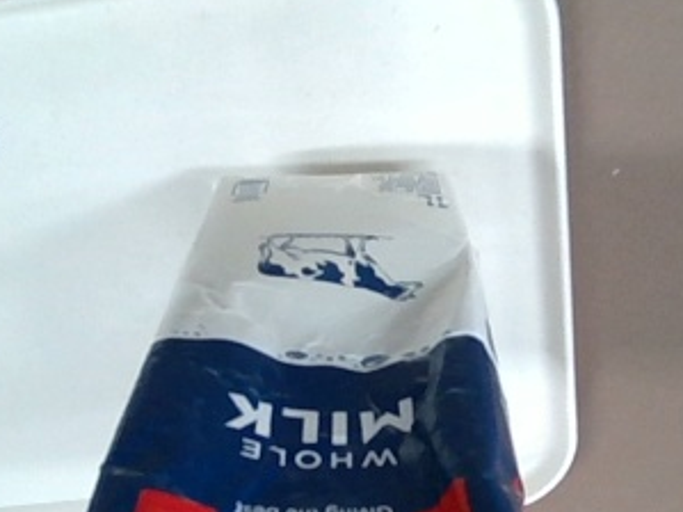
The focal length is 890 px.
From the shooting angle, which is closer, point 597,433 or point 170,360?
point 170,360

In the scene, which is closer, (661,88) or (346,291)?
(346,291)

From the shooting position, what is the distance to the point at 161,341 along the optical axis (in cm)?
16.4

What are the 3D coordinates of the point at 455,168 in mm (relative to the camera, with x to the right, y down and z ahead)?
(38, -28, 299)

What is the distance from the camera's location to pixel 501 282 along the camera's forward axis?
1.029 feet

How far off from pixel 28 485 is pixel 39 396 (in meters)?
0.048

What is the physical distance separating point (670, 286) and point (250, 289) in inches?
7.50

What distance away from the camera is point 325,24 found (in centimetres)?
28.5

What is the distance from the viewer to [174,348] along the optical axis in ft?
0.522

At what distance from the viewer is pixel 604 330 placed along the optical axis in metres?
0.324

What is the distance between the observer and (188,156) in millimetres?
307

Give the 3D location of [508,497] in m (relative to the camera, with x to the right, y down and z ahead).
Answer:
(0.024, 0.034, 0.122)

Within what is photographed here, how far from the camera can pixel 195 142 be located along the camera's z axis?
0.999 ft

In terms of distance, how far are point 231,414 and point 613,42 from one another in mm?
199

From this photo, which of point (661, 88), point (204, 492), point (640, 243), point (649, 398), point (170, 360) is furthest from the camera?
point (649, 398)

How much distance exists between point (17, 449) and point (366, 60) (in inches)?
8.40

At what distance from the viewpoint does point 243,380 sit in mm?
149

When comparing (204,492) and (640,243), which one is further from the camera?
(640,243)

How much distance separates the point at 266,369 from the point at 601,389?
0.708 feet

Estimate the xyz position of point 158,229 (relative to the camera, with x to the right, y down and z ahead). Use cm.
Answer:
(-6.4, -0.8, 31.8)

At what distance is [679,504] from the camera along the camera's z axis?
35.3 centimetres

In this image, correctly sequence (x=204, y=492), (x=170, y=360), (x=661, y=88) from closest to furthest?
(x=204, y=492), (x=170, y=360), (x=661, y=88)

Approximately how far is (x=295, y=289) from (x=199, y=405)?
0.046 metres
